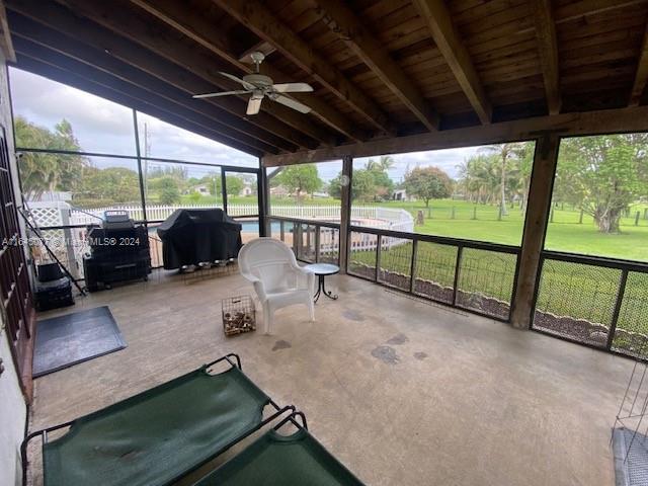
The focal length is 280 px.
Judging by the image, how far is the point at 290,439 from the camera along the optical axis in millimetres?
1626

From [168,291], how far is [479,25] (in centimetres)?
518

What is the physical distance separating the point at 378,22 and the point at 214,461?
361cm

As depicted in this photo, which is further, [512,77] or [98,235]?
[98,235]

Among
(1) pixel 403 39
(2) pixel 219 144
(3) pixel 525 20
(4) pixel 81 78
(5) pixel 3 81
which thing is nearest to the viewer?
(3) pixel 525 20

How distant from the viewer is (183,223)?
521 cm

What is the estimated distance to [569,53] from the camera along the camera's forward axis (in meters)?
2.45

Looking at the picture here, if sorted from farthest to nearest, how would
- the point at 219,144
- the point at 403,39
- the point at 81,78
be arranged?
the point at 219,144 → the point at 81,78 → the point at 403,39

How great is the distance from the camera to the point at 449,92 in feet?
10.9

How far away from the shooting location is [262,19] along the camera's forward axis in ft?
7.96

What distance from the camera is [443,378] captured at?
8.20 feet

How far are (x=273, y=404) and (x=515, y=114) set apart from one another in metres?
3.89

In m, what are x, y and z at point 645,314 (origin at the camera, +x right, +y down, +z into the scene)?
(3.18, 0.71, 2.76)

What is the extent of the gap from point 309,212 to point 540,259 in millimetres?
4439

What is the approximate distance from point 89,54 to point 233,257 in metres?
3.86

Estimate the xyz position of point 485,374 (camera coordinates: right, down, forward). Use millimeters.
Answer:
(1490, 1210, 2570)

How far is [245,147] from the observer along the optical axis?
21.4ft

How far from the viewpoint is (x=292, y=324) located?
3457 mm

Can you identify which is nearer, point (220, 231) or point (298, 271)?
point (298, 271)

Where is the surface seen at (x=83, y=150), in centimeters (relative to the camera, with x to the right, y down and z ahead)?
(-403, -155, 467)

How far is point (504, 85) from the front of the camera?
300 centimetres

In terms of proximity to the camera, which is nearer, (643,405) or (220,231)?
(643,405)

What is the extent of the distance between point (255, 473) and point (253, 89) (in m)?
2.92
